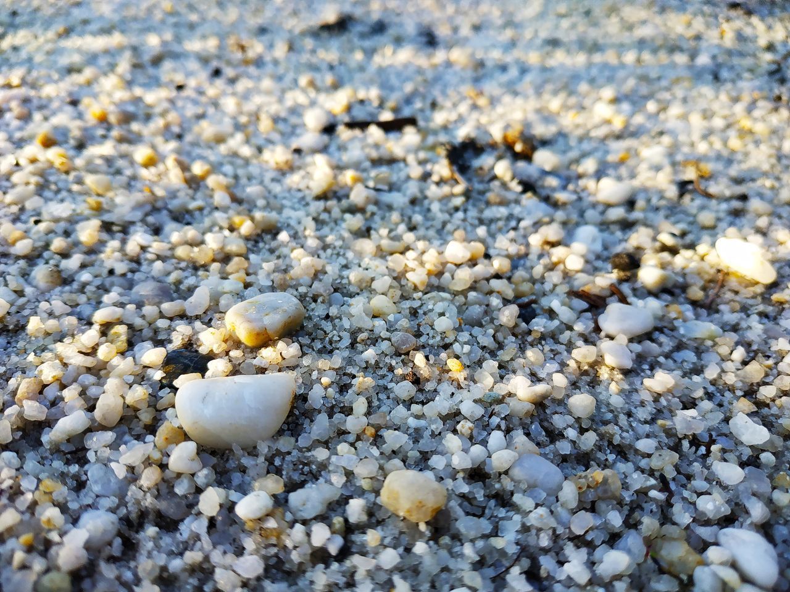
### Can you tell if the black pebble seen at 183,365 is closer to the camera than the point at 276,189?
yes

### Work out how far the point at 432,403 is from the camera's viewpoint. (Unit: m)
That's 0.124 meters.

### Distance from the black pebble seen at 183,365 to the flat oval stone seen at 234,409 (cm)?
Around 1.8 centimeters, point to point.

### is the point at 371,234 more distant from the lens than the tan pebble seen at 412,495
yes

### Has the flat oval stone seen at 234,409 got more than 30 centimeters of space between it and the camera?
no

